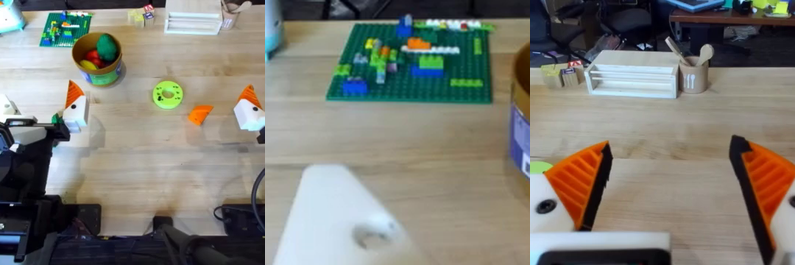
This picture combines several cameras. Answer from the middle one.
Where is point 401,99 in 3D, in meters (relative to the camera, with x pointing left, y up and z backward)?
(-0.004, 0.032, -0.518)

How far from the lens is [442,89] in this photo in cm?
52.8

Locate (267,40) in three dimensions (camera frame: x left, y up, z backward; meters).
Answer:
(0.138, 0.098, -0.577)

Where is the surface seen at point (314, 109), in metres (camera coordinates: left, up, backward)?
(0.078, 0.022, -0.515)

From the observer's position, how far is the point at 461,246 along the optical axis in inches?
14.77

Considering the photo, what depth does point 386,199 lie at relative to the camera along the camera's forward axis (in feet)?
1.36

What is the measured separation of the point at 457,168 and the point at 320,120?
0.14 m

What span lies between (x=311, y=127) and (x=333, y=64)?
11.1 cm

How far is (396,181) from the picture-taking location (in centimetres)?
43.0

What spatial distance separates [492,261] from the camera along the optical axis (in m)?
0.36

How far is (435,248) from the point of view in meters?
0.38

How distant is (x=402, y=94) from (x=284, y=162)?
0.437 ft

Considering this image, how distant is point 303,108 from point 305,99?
0.054 ft

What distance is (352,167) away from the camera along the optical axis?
1.466 feet

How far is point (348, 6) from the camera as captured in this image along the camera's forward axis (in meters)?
2.47

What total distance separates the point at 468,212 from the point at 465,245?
1.21 inches

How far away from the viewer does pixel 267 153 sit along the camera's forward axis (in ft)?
1.53
